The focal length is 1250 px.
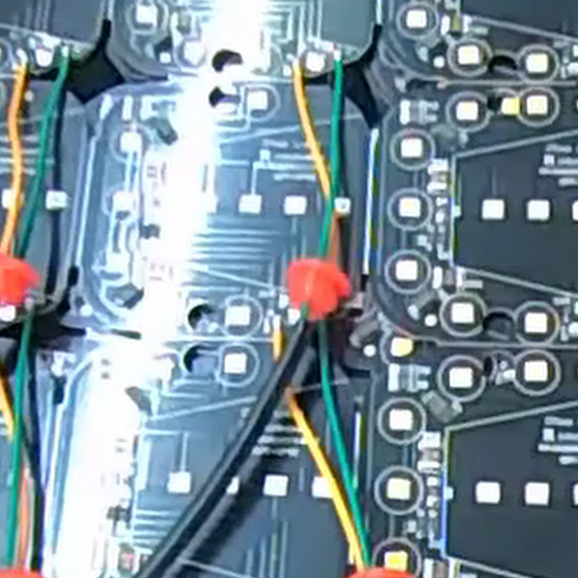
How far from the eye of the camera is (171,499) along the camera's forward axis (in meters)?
0.220

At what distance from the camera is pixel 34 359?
0.766ft

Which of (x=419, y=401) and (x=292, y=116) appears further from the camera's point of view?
(x=292, y=116)

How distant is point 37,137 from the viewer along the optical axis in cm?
24.9

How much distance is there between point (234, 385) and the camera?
226 mm

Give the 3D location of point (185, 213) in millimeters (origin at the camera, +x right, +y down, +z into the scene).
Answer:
(-19, -14, 239)

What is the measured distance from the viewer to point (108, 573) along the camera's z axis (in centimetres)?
21.6

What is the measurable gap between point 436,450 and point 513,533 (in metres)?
0.020

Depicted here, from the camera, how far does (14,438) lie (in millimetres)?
227

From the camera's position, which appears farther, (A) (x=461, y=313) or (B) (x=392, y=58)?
(B) (x=392, y=58)

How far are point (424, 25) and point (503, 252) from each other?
0.051 meters

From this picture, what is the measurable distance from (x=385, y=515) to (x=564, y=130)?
8.2 centimetres

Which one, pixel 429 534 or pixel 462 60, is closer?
pixel 429 534

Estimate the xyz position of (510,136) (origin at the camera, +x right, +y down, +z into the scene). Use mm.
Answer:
(42, -29, 238)

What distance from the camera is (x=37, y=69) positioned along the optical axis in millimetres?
255

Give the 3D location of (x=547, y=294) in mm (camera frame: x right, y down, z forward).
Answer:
(47, 1, 225)

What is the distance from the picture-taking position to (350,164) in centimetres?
24.0

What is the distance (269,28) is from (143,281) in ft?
0.190

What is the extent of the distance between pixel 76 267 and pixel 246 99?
0.046 meters

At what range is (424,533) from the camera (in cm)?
21.2

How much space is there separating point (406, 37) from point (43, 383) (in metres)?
0.097
